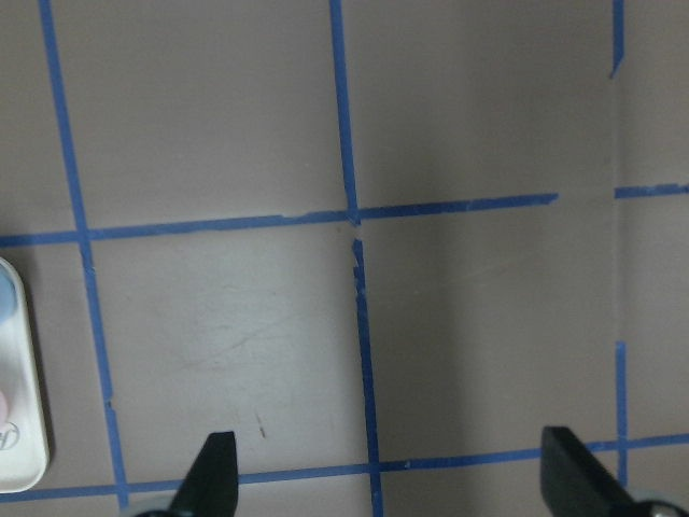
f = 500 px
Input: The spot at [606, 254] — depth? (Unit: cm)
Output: Approximately 46.1 cm.
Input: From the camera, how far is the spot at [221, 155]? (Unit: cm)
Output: Approximately 43.8 cm.
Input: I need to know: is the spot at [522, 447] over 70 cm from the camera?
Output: No.
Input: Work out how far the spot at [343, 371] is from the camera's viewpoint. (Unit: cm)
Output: Approximately 46.7 cm.
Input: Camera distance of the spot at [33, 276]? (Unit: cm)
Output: Approximately 44.6 cm.
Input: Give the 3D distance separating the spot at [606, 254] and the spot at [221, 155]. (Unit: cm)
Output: Approximately 36.2 cm.
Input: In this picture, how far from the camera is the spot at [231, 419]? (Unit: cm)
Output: Approximately 46.9 cm.
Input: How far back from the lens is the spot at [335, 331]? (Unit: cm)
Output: Approximately 46.2 cm.
